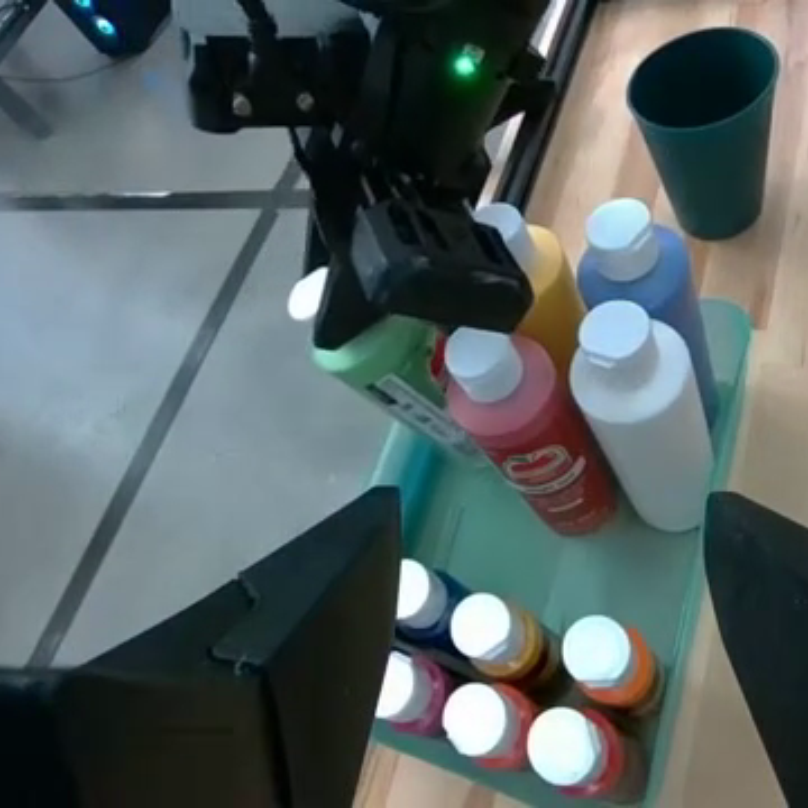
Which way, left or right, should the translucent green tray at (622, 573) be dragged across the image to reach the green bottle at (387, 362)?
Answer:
left
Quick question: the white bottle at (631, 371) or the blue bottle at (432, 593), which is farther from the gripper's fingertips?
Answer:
the blue bottle
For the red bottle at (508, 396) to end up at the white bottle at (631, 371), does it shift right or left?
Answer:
right
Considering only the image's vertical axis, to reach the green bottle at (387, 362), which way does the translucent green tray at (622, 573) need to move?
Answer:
up
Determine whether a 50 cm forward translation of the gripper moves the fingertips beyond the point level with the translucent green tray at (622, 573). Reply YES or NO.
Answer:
YES
